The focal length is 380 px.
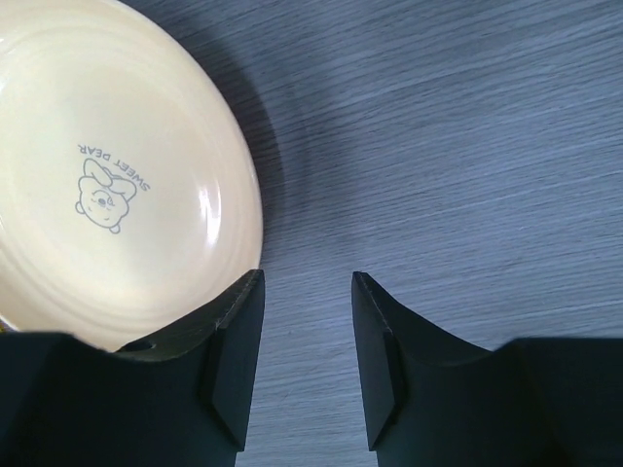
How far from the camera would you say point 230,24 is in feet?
0.593

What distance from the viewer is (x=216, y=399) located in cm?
8.0

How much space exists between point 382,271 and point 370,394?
0.361 ft

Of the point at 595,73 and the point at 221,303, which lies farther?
the point at 595,73

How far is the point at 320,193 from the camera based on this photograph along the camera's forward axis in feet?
0.657

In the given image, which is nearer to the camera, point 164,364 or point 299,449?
point 164,364

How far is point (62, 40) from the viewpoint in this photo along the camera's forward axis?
173mm

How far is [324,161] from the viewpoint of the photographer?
0.639 ft

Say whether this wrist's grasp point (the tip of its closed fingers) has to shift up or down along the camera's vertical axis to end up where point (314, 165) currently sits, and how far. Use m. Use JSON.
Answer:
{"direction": "up", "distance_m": 0.052}

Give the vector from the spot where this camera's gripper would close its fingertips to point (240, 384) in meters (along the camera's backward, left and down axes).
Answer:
(0.045, 0.017, 0.024)

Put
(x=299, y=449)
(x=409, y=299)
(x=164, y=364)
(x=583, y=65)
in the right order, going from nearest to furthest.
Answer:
(x=164, y=364), (x=583, y=65), (x=409, y=299), (x=299, y=449)

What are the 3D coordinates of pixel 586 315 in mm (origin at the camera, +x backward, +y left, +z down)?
(-199, -145, 44)

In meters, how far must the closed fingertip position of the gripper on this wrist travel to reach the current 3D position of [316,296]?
0.072

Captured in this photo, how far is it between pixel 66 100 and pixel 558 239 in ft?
0.844

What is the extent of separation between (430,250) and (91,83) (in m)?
0.190

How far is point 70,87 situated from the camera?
7.35 inches

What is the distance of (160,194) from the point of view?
0.671ft

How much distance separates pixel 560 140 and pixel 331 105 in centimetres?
10.8

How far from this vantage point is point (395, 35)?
0.564 ft

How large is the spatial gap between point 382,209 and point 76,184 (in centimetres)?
16.7

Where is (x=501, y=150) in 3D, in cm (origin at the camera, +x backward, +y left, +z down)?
(-18.0, -9.0, -3.9)

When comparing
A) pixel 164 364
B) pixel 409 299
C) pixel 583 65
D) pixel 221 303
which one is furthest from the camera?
pixel 409 299

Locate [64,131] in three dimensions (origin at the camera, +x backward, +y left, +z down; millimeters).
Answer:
(-198, 130, -53)

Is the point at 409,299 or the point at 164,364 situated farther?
the point at 409,299

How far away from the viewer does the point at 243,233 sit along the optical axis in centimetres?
19.8

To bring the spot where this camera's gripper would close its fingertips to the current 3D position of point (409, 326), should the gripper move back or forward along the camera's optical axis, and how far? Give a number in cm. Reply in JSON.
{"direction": "back", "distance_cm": 5.9}

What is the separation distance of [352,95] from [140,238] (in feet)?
0.463
